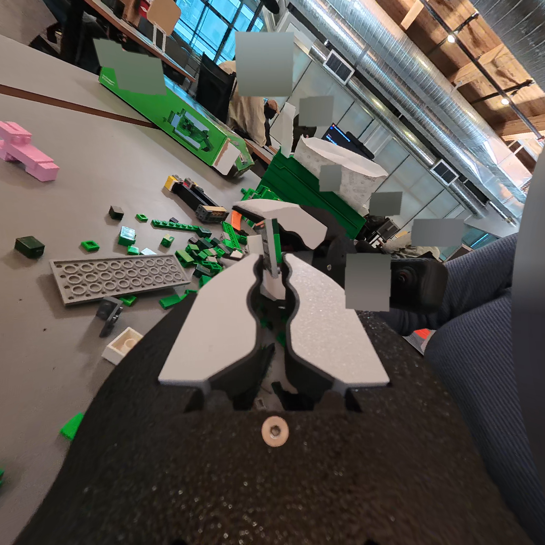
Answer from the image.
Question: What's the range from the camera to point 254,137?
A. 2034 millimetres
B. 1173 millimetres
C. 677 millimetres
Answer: A

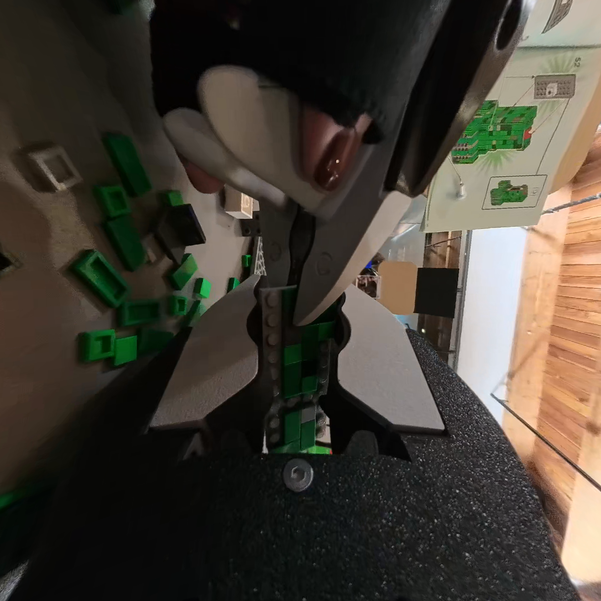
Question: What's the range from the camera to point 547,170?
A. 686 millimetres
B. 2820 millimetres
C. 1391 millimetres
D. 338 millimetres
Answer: D

